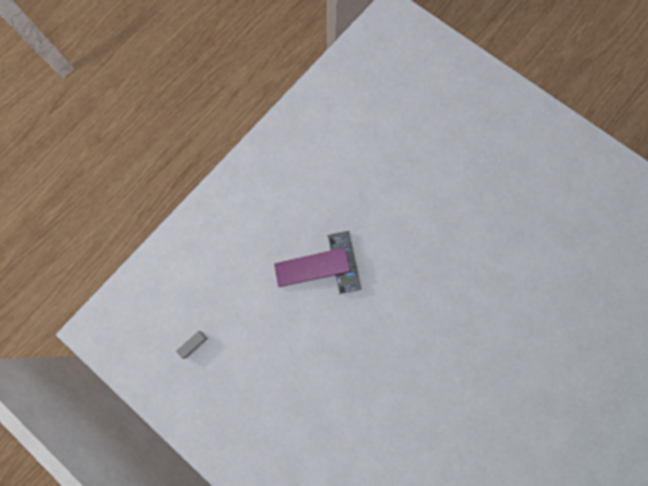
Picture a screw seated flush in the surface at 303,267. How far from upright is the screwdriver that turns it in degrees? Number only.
9

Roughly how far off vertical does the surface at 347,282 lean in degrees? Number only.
89

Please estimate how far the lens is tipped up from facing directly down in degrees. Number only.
13

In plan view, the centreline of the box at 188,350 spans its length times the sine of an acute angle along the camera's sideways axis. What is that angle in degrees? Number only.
47

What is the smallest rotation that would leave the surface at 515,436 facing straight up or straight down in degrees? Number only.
0

